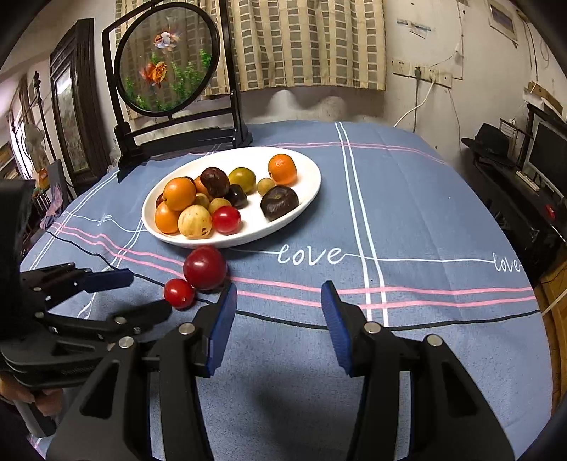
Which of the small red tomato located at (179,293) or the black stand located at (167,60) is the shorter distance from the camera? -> The small red tomato, it seems.
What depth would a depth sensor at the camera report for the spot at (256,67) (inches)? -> The camera is 29.5 inches from the spot at (256,67).
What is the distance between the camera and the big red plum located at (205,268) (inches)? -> About 7.1 inches.
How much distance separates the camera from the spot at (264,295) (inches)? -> It's about 7.4 inches away.
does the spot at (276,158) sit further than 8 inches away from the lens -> Yes.
